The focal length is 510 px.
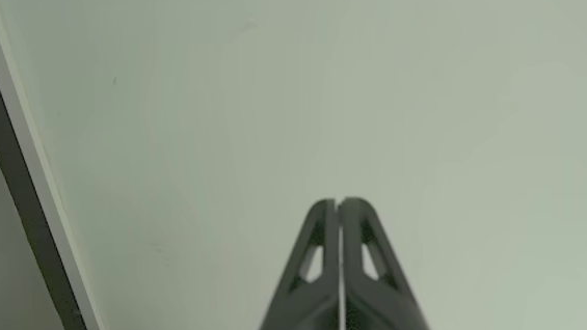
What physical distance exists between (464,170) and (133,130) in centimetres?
46.9

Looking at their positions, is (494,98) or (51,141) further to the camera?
(51,141)

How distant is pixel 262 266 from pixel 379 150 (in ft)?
0.922

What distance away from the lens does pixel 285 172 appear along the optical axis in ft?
2.408

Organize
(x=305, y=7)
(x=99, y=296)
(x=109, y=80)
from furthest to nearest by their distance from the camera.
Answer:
(x=99, y=296) > (x=109, y=80) > (x=305, y=7)

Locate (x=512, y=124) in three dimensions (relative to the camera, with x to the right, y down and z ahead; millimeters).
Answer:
(296, -56, 661)

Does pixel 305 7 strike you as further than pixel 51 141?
No

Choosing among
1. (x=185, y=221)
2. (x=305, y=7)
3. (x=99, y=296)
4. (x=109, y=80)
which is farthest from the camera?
(x=99, y=296)

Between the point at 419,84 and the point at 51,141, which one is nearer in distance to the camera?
the point at 419,84

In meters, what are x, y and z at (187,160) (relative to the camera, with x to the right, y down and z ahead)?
(-0.149, -0.007, 0.739)

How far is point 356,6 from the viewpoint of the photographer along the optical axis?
608 mm

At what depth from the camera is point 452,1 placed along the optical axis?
59.2 cm

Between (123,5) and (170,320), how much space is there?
545 mm

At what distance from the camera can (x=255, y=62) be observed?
65.6 cm

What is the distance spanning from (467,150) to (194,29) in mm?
395

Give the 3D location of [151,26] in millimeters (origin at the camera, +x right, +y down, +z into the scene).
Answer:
(-175, -174, 646)

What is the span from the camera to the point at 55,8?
646mm

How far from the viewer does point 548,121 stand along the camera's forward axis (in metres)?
0.654

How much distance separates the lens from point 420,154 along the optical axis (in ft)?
2.288

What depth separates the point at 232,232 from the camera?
79.8cm

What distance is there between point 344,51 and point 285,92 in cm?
9.6

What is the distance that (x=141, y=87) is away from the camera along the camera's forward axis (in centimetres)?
68.8

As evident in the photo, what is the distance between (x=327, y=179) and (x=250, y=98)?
0.161 m
